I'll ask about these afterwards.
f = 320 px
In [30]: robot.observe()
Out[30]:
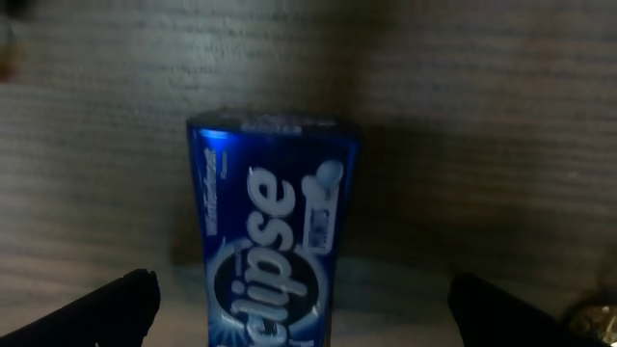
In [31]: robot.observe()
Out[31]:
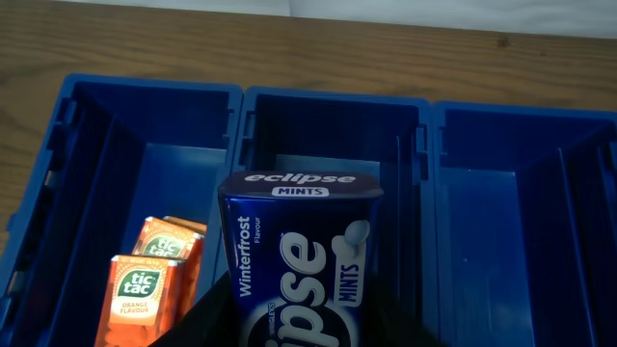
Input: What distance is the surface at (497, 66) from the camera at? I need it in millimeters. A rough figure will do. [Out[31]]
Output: 269
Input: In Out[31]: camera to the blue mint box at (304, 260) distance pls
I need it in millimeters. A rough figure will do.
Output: 65
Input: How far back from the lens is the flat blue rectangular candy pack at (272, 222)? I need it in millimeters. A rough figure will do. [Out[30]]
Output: 71
